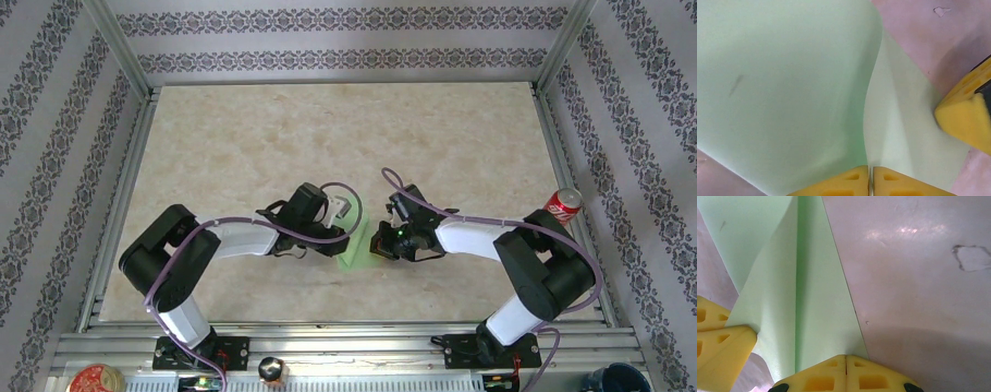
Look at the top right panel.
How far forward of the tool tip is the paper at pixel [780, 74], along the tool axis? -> About 0.020 m.
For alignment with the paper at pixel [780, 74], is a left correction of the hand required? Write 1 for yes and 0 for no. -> 1
